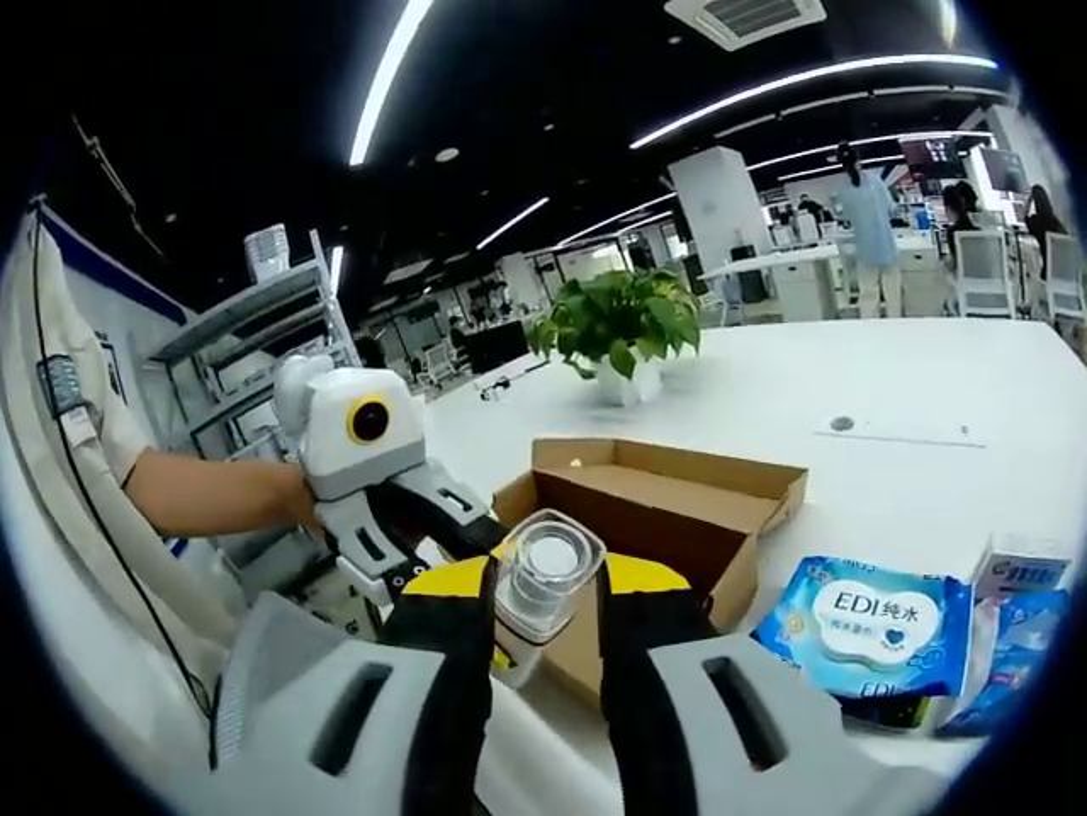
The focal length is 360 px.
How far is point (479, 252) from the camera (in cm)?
581.8
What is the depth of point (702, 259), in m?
4.893
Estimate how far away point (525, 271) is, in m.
5.895
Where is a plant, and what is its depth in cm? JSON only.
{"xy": [620, 310], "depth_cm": 66.2}
